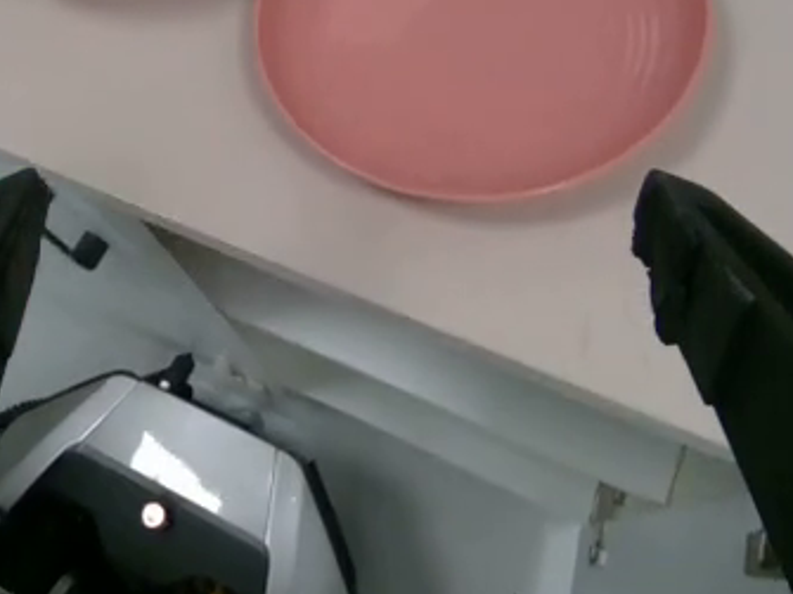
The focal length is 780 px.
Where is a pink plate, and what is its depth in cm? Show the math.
Position in the image: (481, 15)
Edges: (256, 21), (708, 21)
Apparent size = 708 - 256 = 452 px
Real size ≈ 17.2 cm
Distance = focal length × real size / apparent size = 780 × 17.2 / 452 = 29.7 cm
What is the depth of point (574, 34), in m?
0.310
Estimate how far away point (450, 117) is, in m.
0.306
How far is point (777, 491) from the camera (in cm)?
8.7
